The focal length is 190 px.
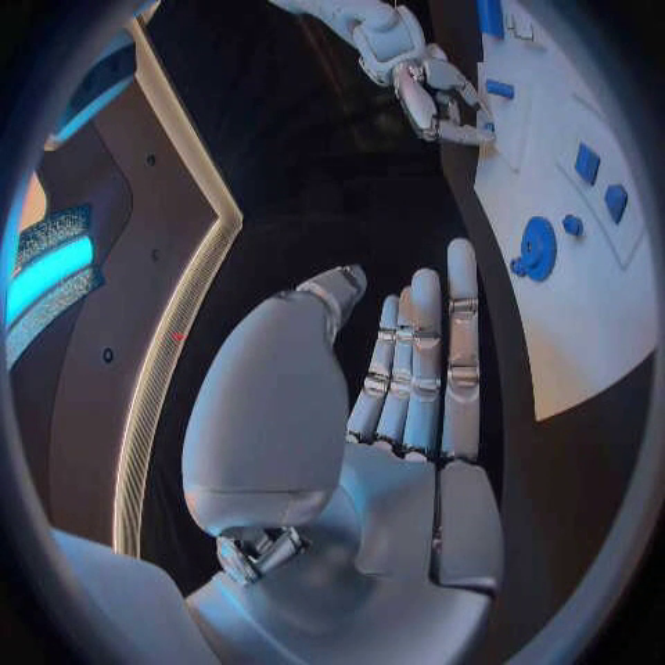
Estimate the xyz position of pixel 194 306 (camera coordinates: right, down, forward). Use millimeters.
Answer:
(-1024, -143, 1139)

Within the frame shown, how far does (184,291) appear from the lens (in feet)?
3.514

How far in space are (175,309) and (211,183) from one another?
2.614 ft

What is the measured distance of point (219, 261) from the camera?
1.244 m

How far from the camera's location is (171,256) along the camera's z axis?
976mm

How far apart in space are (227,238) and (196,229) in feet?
0.858

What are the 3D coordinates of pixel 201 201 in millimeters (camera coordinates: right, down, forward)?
(-996, -778, 1061)

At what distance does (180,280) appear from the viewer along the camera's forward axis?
1054 millimetres

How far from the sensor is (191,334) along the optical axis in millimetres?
1107

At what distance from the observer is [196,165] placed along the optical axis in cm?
93.7

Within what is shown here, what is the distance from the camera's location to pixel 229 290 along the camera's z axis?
42.89 inches

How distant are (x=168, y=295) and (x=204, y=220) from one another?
515 millimetres

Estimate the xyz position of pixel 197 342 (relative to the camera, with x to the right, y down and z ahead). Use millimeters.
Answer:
(-917, 62, 1051)

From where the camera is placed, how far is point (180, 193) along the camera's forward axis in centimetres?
92.7

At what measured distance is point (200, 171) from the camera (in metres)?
0.971
